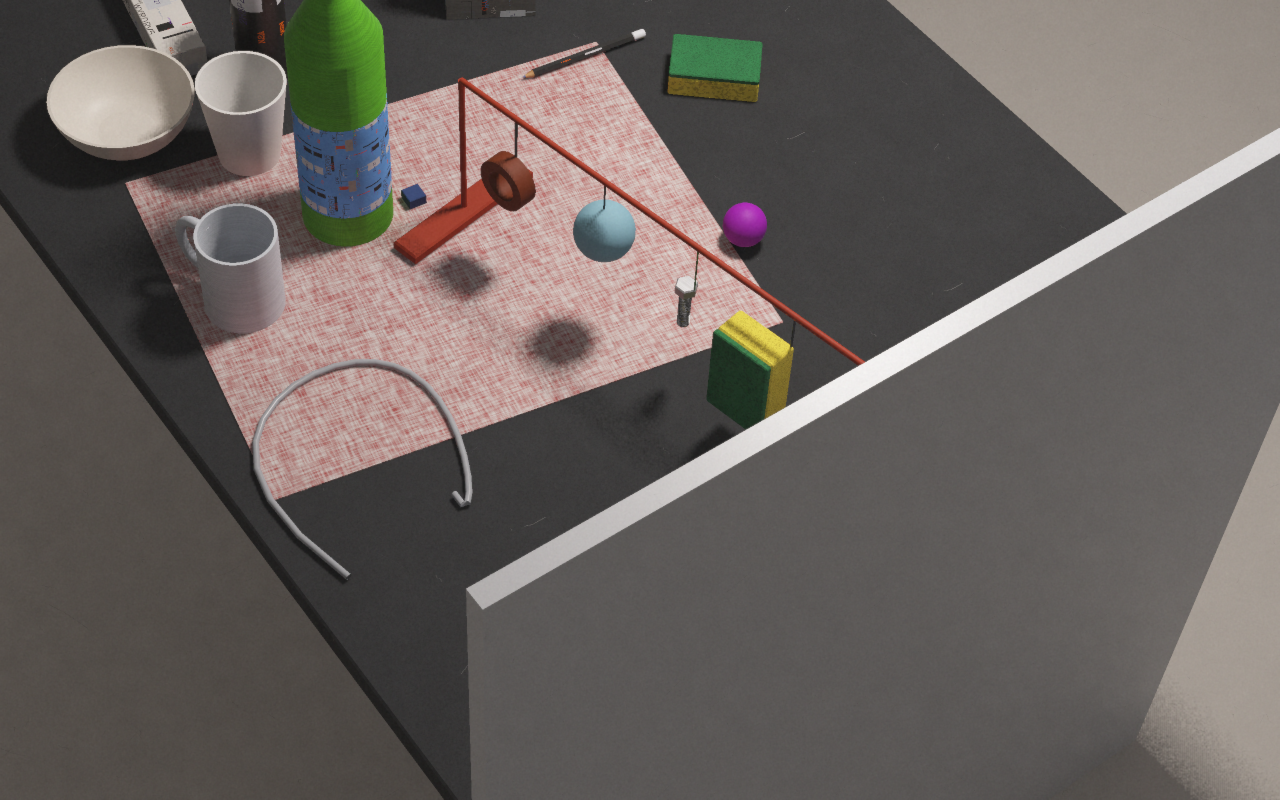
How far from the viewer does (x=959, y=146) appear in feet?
7.64

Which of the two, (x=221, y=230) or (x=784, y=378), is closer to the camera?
(x=784, y=378)

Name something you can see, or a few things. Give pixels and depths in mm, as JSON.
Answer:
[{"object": "mug", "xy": [228, 282], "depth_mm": 2079}, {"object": "bowl", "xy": [121, 101], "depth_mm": 2307}]

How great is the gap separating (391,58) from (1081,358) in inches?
33.77

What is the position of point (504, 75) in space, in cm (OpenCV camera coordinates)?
(-13.9, -33.3, 236.1)

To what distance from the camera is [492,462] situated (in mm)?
2059

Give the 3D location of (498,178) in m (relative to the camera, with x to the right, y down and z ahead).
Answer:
(-0.131, -0.206, 2.139)

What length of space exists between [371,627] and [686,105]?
69.2 centimetres

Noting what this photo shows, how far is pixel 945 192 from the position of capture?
2289 millimetres

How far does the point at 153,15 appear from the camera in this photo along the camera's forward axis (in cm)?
234.3

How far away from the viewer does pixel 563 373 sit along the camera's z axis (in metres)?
2.12

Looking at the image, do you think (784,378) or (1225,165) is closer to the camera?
(1225,165)

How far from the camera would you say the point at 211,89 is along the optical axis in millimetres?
2231

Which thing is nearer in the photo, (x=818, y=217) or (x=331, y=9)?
(x=331, y=9)

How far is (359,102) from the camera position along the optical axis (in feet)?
6.78

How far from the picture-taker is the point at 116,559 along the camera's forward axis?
284.4 cm

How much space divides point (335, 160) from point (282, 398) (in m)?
0.23

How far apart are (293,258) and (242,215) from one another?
9.4 cm
